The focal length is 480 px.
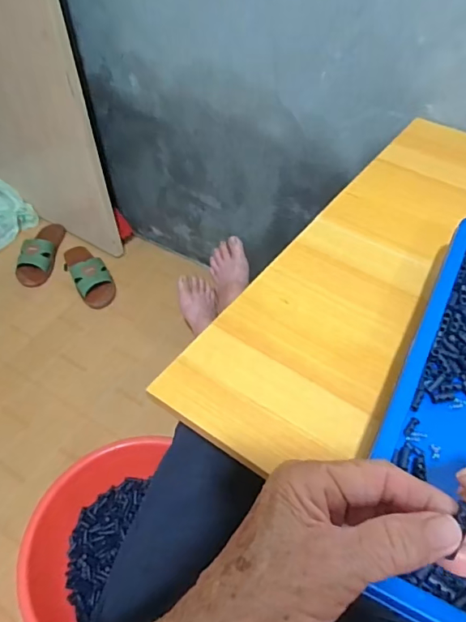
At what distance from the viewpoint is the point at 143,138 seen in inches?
42.84

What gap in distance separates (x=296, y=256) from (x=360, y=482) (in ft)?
1.141

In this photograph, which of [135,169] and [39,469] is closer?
[39,469]

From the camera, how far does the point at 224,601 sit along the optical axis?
180mm

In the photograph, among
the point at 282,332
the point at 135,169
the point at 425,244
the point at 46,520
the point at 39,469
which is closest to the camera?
the point at 282,332

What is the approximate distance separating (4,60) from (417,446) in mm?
1058

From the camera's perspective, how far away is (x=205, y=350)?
1.447 ft

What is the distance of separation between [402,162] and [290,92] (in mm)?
255

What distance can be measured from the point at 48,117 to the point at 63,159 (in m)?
0.102

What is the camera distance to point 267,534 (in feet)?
0.638

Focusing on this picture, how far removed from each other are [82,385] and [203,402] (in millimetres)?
647

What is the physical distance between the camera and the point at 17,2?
869 millimetres

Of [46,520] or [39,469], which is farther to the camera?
[39,469]

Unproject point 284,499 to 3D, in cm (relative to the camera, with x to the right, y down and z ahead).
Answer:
(2.3, 8.4, 20.6)

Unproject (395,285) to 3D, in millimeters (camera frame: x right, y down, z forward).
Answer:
(166, -24, 493)

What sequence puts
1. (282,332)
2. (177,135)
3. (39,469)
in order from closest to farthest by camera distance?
(282,332) → (39,469) → (177,135)

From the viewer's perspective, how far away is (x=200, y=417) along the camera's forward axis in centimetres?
40.0

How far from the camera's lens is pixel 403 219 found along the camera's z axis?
57.9 cm

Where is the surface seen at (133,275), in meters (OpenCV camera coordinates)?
(-0.250, -0.085, 1.197)

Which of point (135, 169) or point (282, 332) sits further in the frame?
point (135, 169)

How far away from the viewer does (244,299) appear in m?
0.490

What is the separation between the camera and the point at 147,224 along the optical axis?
1298 millimetres

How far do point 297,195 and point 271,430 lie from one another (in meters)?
0.646
